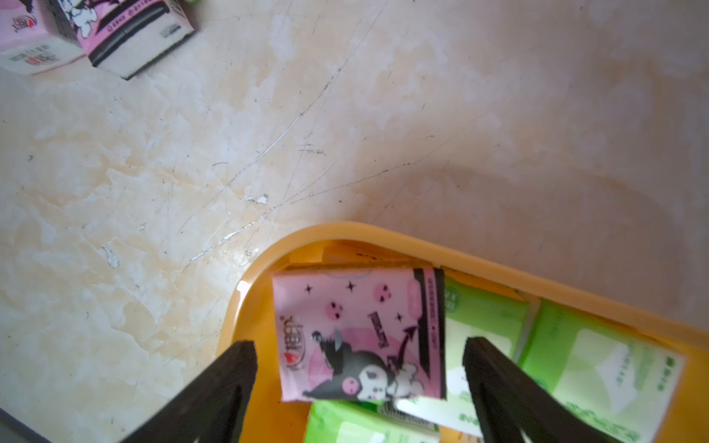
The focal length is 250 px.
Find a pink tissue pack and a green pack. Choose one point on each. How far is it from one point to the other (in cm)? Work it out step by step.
Pink tissue pack: at (360, 331), depth ≈ 10.1 cm
Green pack: at (341, 422), depth ≈ 13.5 cm
Difference across the image ≈ 6.1 cm
Depth difference = 13.5 - 10.1 = 3.4 cm
Straight-line distance = √(difference across the image² + depth difference²) = √(6.1² + 3.4²) = 7.0 cm
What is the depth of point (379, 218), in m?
0.155
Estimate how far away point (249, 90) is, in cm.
15.4
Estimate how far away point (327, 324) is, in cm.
10.2
